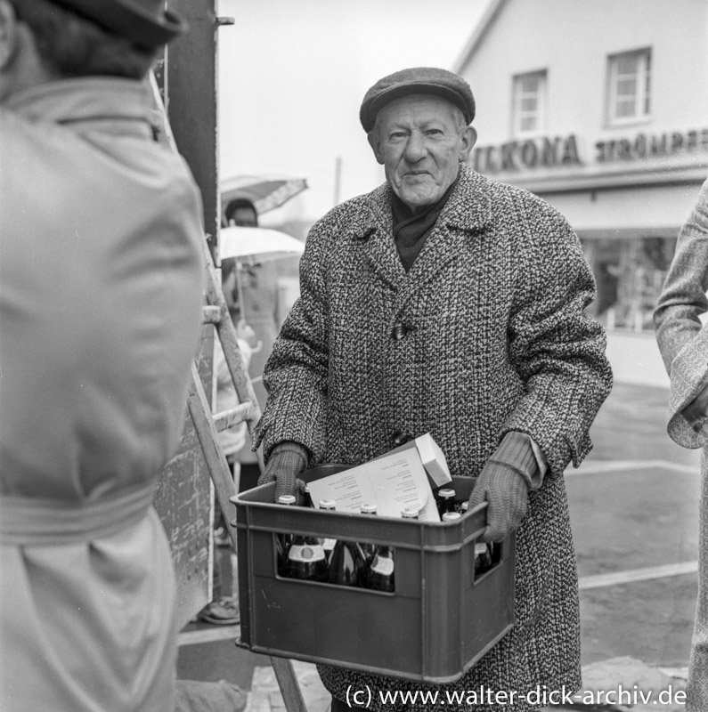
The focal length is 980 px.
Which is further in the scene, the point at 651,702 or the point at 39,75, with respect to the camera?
the point at 651,702

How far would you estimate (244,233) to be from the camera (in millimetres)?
6117

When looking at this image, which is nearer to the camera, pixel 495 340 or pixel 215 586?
pixel 495 340

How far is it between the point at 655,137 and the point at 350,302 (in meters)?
15.6

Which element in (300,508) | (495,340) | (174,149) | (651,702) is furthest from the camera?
(651,702)

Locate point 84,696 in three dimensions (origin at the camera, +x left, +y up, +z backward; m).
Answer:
(0.38, -0.48, -1.40)

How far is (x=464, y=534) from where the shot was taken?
2.12 m

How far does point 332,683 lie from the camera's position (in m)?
2.77

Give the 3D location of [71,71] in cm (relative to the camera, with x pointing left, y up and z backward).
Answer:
(38, 39, -134)

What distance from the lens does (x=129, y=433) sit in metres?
1.39

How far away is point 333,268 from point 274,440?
1.75 feet

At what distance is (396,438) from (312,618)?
614 mm

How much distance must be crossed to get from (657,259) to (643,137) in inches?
91.9

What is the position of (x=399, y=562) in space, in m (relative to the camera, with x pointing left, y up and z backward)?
(-0.10, -0.44, -2.11)

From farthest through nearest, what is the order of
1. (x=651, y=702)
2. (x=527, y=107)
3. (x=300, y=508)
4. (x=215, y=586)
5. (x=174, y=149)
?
(x=527, y=107)
(x=215, y=586)
(x=651, y=702)
(x=174, y=149)
(x=300, y=508)

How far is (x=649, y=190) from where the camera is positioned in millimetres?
17469

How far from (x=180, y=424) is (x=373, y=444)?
1.23 metres

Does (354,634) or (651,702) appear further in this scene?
(651,702)

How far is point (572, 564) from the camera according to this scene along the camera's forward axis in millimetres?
2732

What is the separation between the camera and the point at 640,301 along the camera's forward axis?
18.7 m

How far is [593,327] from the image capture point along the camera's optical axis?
8.55ft

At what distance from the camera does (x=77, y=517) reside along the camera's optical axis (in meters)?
1.38

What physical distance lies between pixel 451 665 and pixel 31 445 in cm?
117
